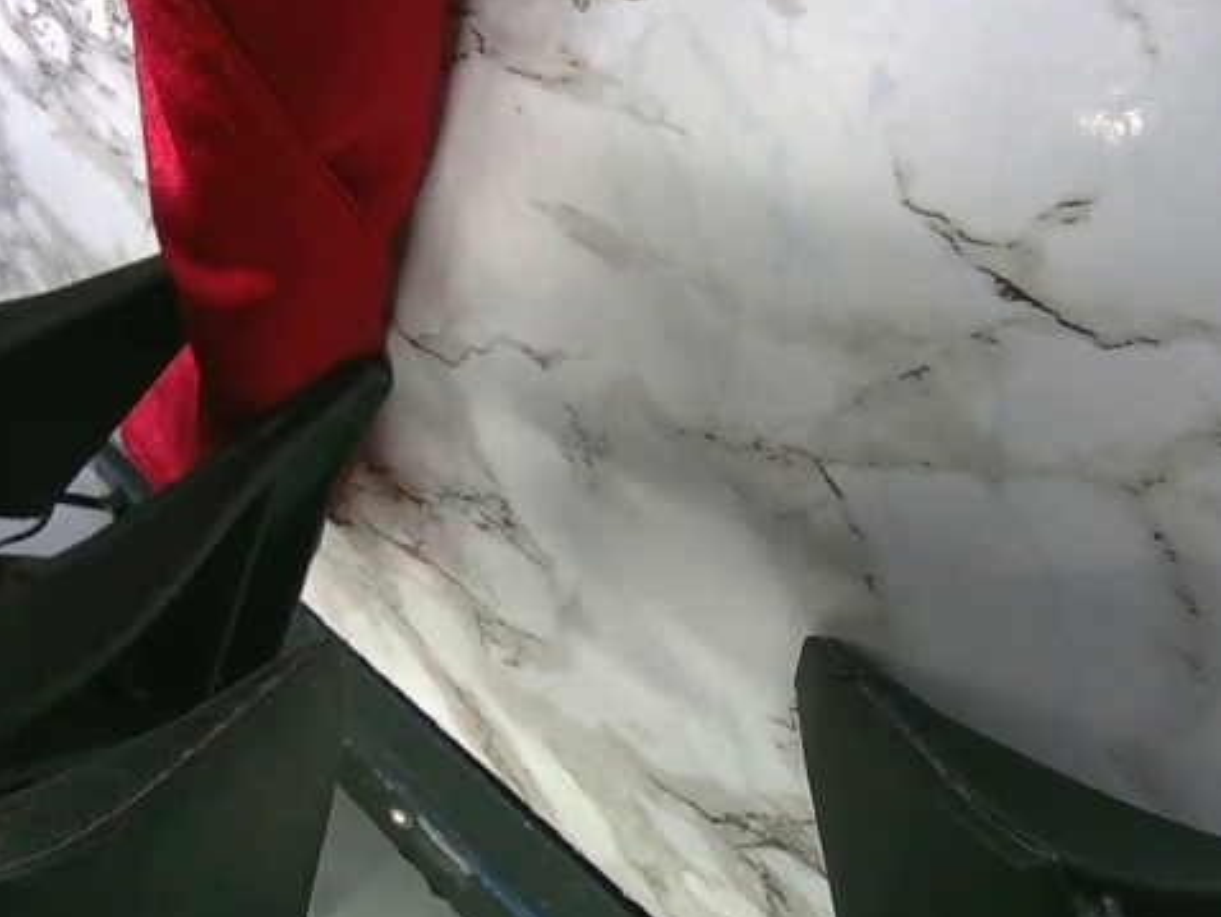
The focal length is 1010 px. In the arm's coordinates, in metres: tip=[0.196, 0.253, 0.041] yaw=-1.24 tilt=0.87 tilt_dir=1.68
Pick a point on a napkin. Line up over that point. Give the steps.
Napkin: at (284, 141)
Spot straight below the gripper: (704, 573)
Error right in the picture ~ -0.060 m
Error up in the picture ~ 0.062 m
Picture right, in the arm's axes = (cos(yaw), sin(yaw)) = (cos(-1.24), sin(-1.24)) = (0.325, -0.946)
Picture up, in the arm's axes = (-sin(yaw), cos(yaw)) = (0.946, 0.325)
Move = error right * picture right + error up * picture up = -0.060 * (0.325, -0.946) + 0.062 * (0.946, 0.325) = (0.039, 0.077) m
Target = tip + move = (0.196, 0.253) + (0.039, 0.077) = (0.235, 0.330) m
Distance to move = sqrt(0.039**2 + 0.077**2) = 0.086 m
Lined up before the move (within 0.02 m)? 0.086 >= 0.02, so no
